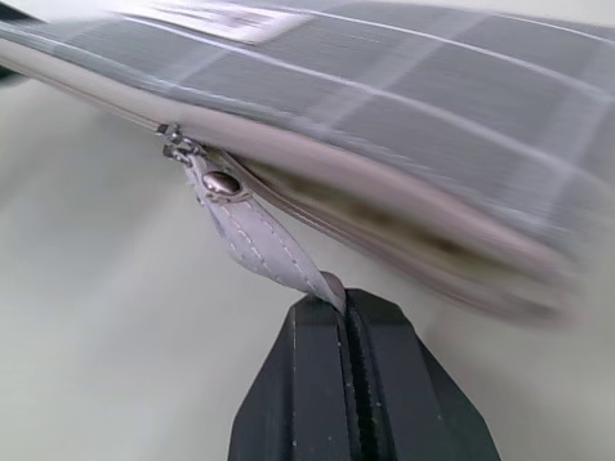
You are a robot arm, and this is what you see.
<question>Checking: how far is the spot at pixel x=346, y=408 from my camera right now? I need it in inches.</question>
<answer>Roughly 2.5 inches</answer>
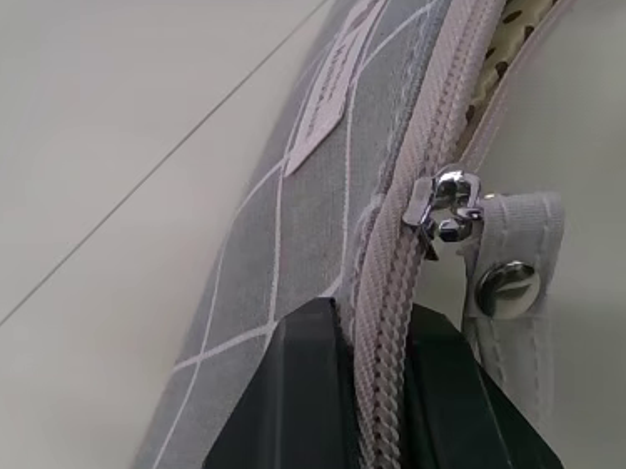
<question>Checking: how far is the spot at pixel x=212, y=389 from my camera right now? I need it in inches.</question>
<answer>Roughly 5.9 inches</answer>
